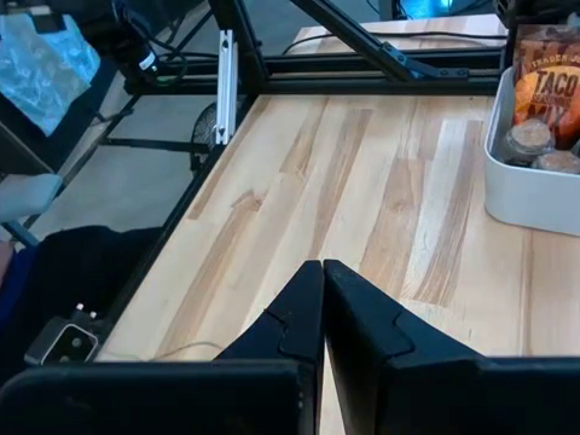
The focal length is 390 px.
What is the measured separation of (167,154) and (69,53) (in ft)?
3.078

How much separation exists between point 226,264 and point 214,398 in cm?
39.2

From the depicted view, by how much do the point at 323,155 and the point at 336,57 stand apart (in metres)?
0.180

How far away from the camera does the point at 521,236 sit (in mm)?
349

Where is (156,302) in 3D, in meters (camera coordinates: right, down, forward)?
(-0.142, 0.090, 0.416)

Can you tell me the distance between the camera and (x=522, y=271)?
330 mm

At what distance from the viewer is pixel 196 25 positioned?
9.685ft

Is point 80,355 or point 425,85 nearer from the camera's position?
point 80,355

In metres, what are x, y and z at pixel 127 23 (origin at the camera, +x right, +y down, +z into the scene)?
(-0.259, -0.309, 0.618)

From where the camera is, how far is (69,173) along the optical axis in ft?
7.153

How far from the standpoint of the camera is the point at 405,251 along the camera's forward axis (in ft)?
1.220

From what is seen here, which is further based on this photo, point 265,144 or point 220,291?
point 265,144

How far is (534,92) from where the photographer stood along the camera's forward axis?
13.96 inches

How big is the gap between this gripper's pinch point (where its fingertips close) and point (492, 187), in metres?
0.279

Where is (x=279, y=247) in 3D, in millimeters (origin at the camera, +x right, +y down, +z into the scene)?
(-11, 31, 416)

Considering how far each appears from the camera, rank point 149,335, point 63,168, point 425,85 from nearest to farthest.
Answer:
1. point 149,335
2. point 425,85
3. point 63,168

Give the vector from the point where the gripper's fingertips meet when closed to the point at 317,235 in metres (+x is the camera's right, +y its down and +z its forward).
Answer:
(0.018, 0.000, 0.303)

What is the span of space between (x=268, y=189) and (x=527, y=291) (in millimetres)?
285

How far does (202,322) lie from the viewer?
38.7 cm

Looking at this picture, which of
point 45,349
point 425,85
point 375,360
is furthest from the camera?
point 425,85

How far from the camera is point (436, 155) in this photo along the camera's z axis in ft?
1.419

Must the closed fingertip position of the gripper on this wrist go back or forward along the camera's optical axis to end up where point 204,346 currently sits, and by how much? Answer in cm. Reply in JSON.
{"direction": "forward", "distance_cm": 26.0}

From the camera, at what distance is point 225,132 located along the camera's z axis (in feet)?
1.806

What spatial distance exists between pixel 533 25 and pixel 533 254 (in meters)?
0.207

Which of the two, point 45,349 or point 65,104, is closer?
point 45,349

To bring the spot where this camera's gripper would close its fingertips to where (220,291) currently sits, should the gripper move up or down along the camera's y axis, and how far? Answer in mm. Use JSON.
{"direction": "down", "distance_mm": 58}

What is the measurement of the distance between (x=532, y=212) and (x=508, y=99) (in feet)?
0.380
